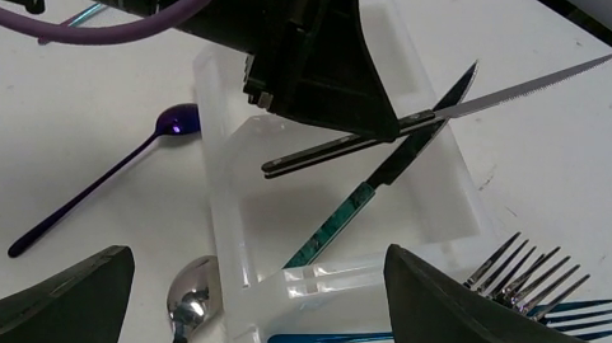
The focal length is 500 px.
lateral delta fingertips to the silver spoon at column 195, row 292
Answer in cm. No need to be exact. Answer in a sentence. Laterally, the silver spoon at column 195, row 292 lies away from the gripper tips by 6 cm left.
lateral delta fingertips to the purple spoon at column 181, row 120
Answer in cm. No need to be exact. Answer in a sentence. Laterally, the purple spoon at column 181, row 120 lies away from the gripper tips by 8 cm left.
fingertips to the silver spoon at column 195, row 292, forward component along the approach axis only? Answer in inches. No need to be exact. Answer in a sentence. The remaining forward travel before the fingers are even with the silver spoon at column 195, row 292 is 4 in.
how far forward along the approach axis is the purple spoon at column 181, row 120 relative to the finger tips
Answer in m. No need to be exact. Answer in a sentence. The approach-axis offset between the TCP and the purple spoon at column 181, row 120 is 0.26 m.
